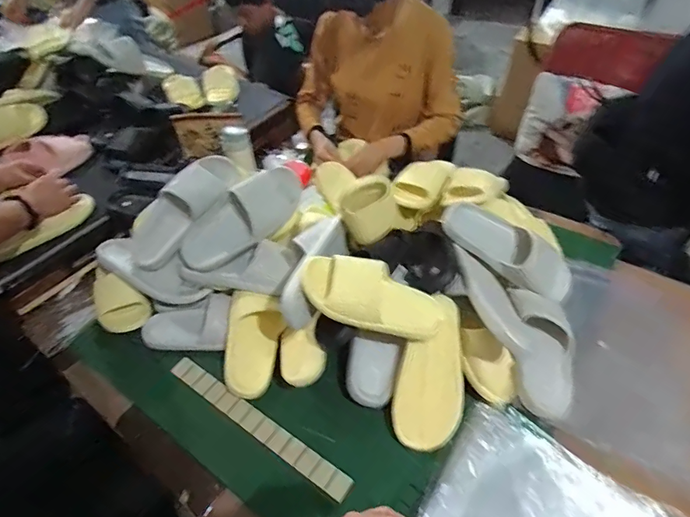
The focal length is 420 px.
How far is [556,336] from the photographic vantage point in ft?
2.49

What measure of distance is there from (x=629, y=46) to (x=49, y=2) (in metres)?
2.10

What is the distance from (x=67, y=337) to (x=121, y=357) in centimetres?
12.6

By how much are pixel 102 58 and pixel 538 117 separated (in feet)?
4.53

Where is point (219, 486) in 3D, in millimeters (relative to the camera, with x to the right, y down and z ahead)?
(-200, 360, 653)

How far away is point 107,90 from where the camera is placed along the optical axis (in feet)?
4.00

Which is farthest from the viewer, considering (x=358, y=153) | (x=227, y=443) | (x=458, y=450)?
(x=358, y=153)

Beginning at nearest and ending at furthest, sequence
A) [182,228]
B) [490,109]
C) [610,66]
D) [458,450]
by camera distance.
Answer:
[458,450] → [182,228] → [610,66] → [490,109]

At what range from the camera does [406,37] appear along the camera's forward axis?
105.5cm

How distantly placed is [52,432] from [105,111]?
892 mm

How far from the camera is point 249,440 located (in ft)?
3.04

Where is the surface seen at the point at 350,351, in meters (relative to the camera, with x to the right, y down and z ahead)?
(0.008, 0.164, 0.745)

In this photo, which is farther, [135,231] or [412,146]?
[412,146]

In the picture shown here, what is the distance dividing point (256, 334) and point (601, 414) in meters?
0.76

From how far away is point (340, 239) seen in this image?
0.75m

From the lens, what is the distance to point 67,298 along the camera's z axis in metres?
0.89

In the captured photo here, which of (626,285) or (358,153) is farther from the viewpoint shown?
(358,153)

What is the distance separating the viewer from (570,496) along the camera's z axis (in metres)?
0.63

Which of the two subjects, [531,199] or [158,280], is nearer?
[158,280]

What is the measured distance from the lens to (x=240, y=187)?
2.600 ft

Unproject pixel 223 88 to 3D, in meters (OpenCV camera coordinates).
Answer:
(-0.368, -0.509, 1.257)

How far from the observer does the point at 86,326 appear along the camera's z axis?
2.756ft

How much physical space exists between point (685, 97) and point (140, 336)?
1121mm
